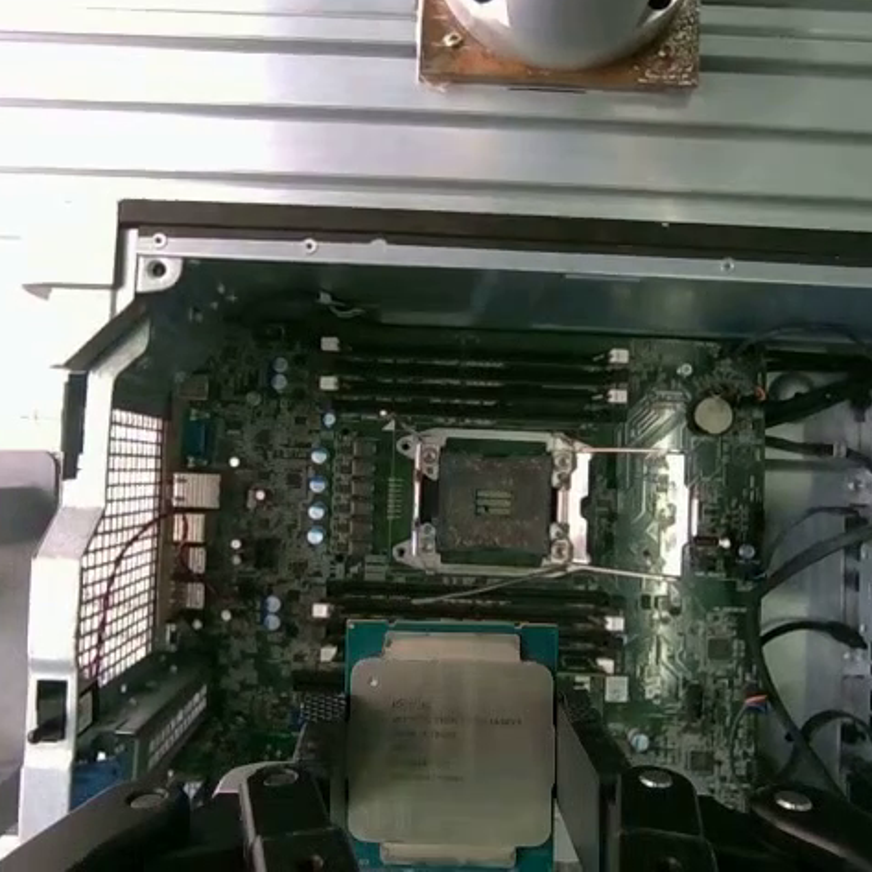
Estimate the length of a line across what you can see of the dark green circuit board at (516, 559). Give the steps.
Actual span: about 29.5 cm
Edge pixels: (188, 539), (753, 574)
Apparent span = sqrt((753 - 188)^2 + (574 - 539)^2) = 566 px
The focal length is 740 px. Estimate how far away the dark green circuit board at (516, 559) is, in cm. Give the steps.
Distance = focal length * actual span / apparent span = 740 * 29.5 / 566 = 38.6 cm
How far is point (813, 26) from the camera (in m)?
0.418
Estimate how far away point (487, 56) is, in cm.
40.9
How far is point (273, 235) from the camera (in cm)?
24.1
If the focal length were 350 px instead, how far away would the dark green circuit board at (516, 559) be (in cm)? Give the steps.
Distance = focal length * actual span / apparent span = 350 * 29.5 / 566 = 18.2 cm
